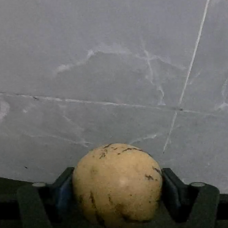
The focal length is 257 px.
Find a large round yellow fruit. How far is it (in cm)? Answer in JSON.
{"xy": [117, 185], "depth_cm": 10.8}
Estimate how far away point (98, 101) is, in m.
0.23
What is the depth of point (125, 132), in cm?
25.0
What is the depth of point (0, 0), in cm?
17.5
